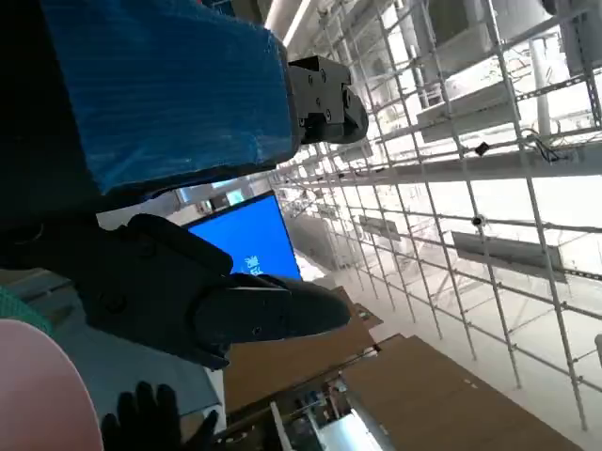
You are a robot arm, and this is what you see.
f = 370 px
The range from the camera to pixel (487, 123) is 2.85m.
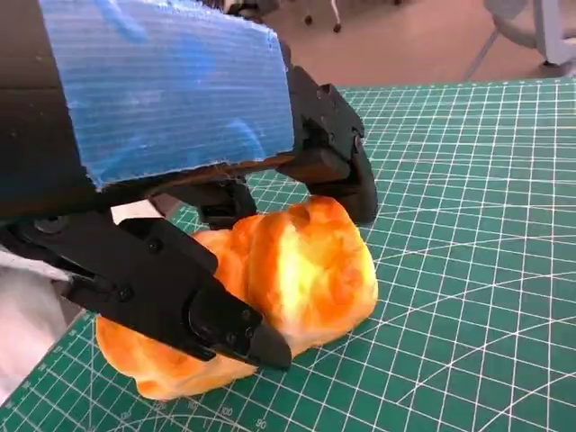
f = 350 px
The range from the camera to pixel (430, 67) is 1.77m.
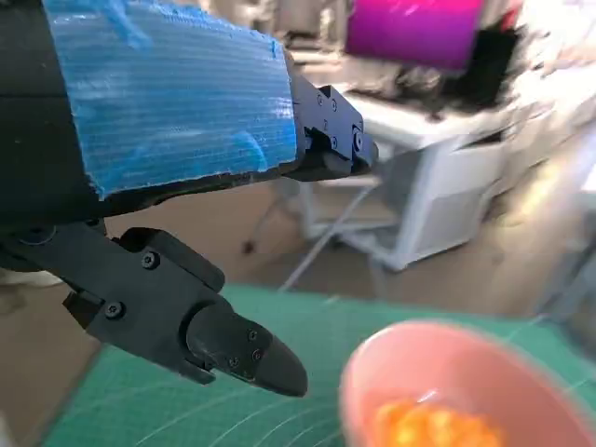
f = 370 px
The range from the camera to pixel (284, 222) is 2.18m.
